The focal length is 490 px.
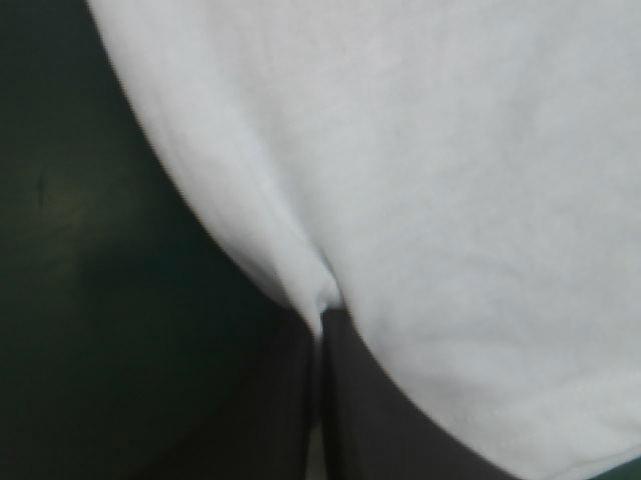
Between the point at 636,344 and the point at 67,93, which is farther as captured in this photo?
the point at 636,344

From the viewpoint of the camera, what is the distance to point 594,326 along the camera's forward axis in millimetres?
122

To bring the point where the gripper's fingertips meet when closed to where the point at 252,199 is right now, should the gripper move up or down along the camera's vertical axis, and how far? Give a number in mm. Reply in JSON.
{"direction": "up", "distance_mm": 35}

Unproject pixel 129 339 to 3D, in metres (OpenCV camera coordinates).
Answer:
(-0.042, 0.028, 0.111)

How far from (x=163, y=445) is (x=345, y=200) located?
0.075 meters

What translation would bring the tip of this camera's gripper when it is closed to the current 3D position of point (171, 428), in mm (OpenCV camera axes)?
(-36, 20, 0)

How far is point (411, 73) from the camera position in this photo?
105 millimetres

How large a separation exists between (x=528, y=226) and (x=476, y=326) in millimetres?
26

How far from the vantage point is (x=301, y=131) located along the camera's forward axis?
0.340 ft

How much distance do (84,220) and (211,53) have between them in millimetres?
44

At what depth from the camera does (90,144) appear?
9.8 cm

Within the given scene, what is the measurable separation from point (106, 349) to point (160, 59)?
0.215 feet

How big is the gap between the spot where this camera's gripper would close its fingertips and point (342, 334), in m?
0.020

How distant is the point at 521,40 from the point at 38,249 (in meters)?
0.111

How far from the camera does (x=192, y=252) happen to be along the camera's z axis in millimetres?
108

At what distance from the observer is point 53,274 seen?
4.22 inches

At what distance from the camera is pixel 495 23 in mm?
104

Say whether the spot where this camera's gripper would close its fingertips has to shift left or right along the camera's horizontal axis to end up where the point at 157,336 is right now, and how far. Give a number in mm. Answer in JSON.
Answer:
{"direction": "left", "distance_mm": 37}

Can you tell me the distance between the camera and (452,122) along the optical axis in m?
0.109

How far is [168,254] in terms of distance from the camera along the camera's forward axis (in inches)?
4.22

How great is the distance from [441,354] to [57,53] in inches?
4.12

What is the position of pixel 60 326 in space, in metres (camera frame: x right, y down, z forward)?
(-0.057, 0.025, 0.111)

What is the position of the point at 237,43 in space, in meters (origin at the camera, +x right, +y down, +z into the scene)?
(-0.016, -0.034, 0.098)
